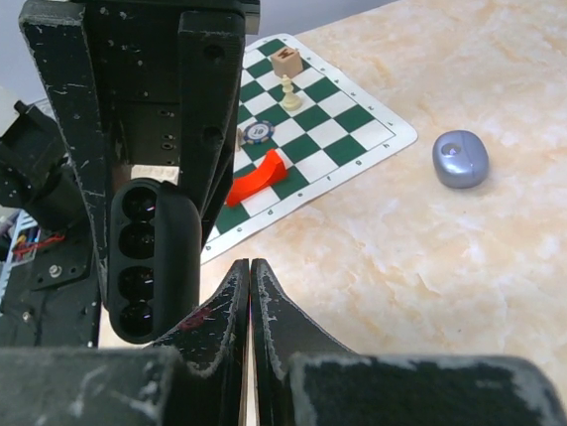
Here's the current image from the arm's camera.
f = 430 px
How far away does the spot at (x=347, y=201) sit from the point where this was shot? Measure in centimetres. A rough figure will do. 44 centimetres.
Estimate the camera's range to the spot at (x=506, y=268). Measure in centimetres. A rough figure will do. 36 centimetres.
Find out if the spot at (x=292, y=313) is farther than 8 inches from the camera No.
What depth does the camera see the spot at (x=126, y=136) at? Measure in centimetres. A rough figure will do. 19 centimetres.
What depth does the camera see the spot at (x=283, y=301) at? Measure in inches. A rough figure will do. 4 inches.
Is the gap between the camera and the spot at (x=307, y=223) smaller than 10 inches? No.
